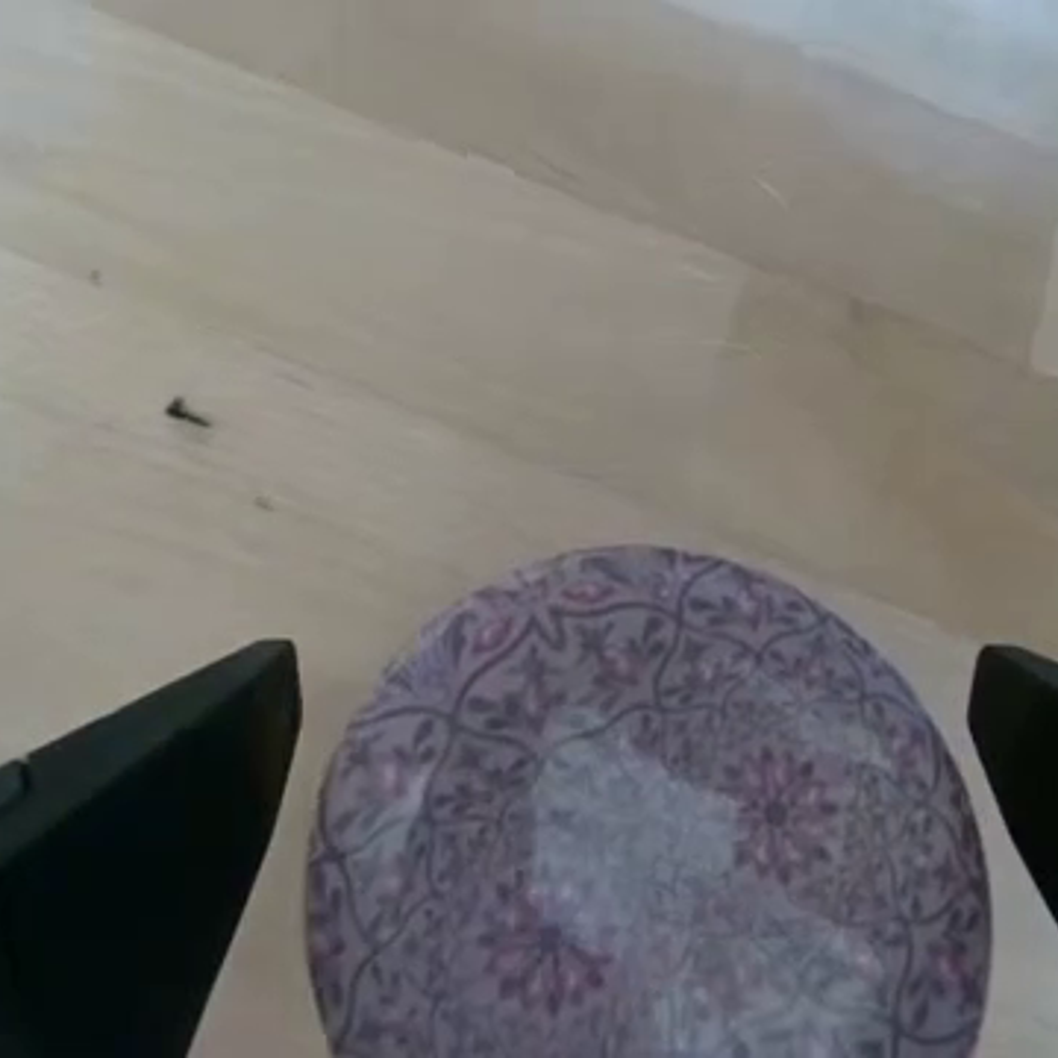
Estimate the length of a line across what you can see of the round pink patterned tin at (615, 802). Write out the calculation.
True size ≈ 6.0 cm
Opposite edges: (318, 802), (968, 802)
Apparent size = 968 − 318 = 650 px
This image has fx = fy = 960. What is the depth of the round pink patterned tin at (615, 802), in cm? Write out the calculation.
Distance from the camera = focal length × true size ÷ apparent size = 960 × 6.0 ÷ 650 = 8.9 cm
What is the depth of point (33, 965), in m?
0.062
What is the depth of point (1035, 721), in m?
0.095
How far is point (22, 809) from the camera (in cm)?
6.6
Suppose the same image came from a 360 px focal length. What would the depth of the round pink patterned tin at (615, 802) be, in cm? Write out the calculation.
Distance from the camera = focal length × true size ÷ apparent size = 360 × 6.0 ÷ 650 = 3.3 cm
